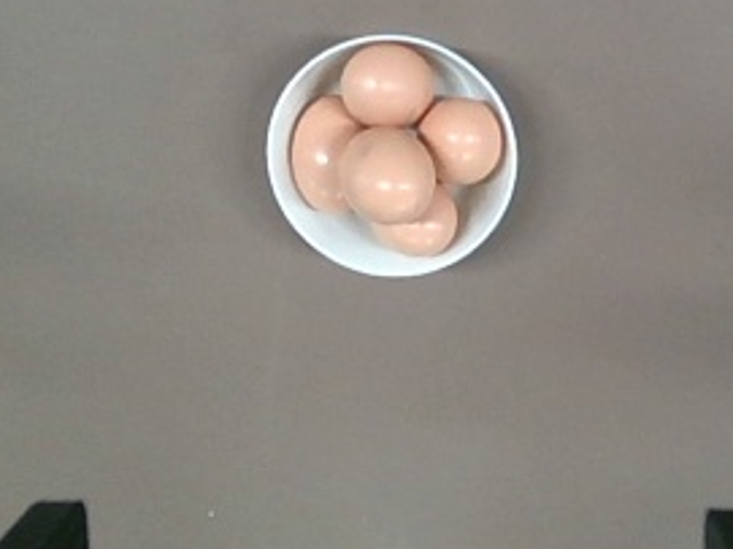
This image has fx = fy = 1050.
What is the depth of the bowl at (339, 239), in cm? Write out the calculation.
Real size ≈ 12.0 cm
Edges: (269, 156), (517, 156)
Apparent size = 517 - 269 = 248 px
Depth = focal length * real size / apparent size = 1050 * 12.0 / 248 = 50.8 cm
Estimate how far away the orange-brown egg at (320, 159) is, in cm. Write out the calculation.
Real size ≈ 5.5 cm
Edges: (314, 207), (330, 95)
Apparent size = sqrt((330 - 314)^2 + (207 - 95)^2) = 113 px
Depth = focal length * real size / apparent size = 1050 * 5.5 / 113 = 51.1 cm
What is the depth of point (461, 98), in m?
0.508
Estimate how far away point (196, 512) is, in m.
0.608
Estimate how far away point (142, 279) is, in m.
0.570
